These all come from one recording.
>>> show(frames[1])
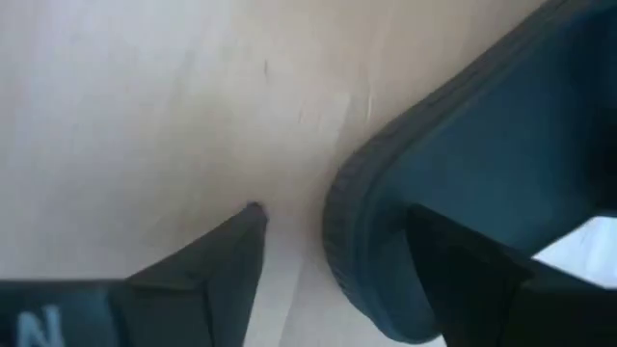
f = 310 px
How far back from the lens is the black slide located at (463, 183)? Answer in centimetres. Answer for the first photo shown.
13.1 cm
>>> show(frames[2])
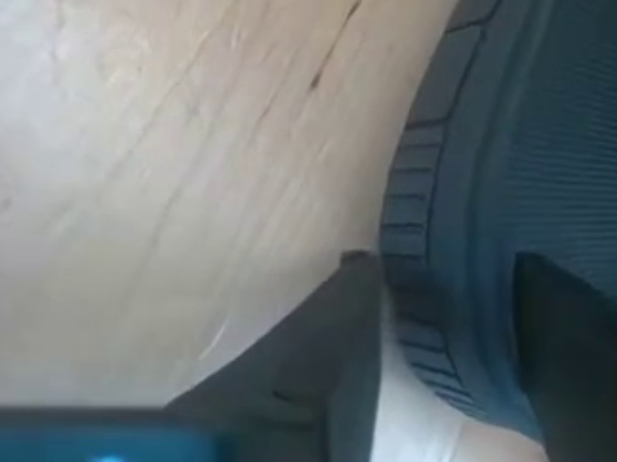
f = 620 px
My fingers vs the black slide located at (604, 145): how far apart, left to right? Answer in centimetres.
right 4.2 cm
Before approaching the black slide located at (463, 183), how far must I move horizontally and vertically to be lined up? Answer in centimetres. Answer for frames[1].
right 5.5 cm; up 0.6 cm
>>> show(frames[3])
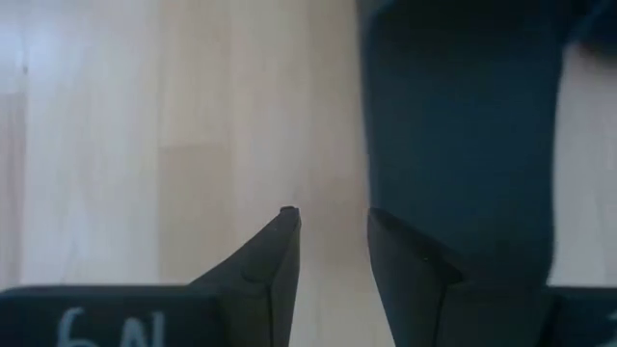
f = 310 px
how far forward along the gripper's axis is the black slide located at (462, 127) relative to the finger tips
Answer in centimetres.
6.5 cm
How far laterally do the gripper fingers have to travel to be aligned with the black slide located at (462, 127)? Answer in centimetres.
right 7.0 cm
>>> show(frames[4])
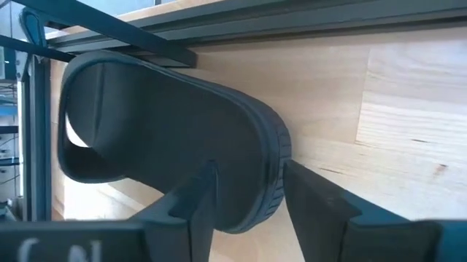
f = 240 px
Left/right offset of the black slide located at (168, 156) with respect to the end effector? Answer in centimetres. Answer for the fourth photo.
left 5.5 cm
